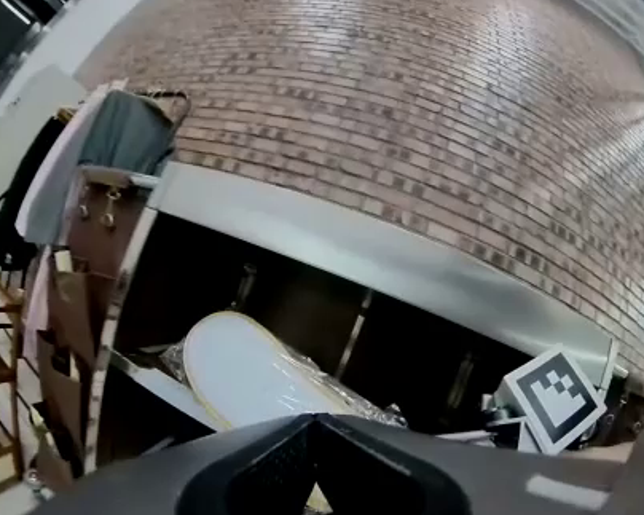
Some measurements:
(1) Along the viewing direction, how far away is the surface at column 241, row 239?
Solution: approximately 29.7 centimeters
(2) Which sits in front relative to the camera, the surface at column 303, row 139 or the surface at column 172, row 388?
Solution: the surface at column 172, row 388
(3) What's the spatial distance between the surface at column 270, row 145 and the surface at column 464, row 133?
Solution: approximately 78.9 centimeters
